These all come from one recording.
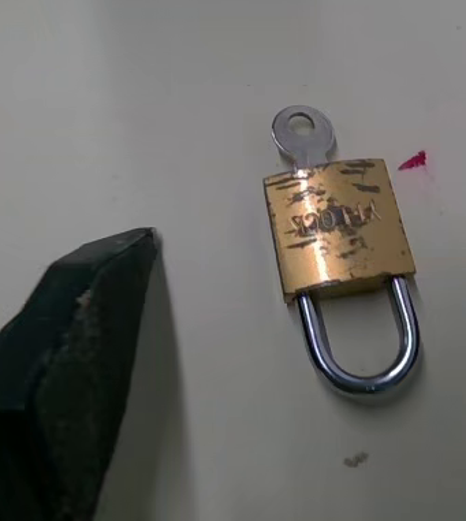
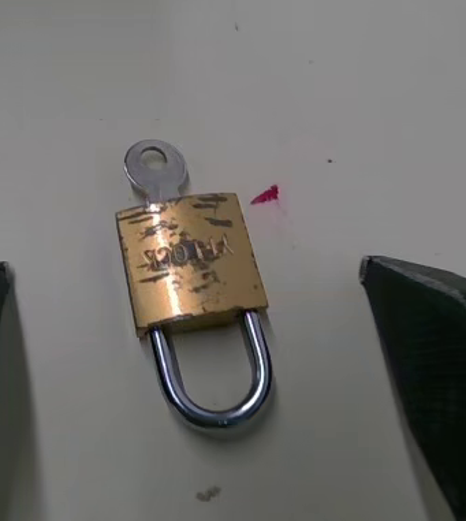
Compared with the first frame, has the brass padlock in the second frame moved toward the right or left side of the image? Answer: left
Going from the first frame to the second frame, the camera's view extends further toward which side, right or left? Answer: right
